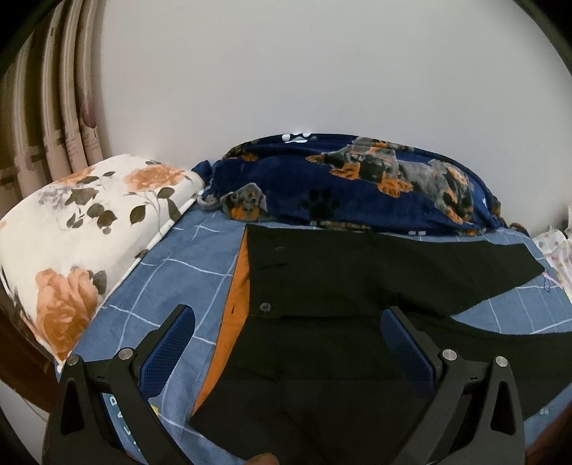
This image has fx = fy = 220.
Prompt: What's the spatial distance between point (291,238) and point (100,294)? In meters, please. Roughly is fine.
Response: about 0.38 metres

Prompt: Measure the straight-line distance from point (405,176) to point (107,188). In meters, please. Roughly is fine.
Response: about 0.70 metres

Prompt: What's the camera depth reading for point (100,294)? In meters, please. Roughly is fine.
Response: about 0.28 metres

Prompt: Estimate depth: point (126,98). In meters, please. Roughly is fine.
Response: about 0.48 metres

Prompt: What's the z-distance of point (364,399) from the camera? In meters, please. Roughly is fine.
Response: about 0.18 metres

Prompt: What's the camera's distance to point (103,191)? In meters, please. Roughly is fine.
Response: about 0.38 metres

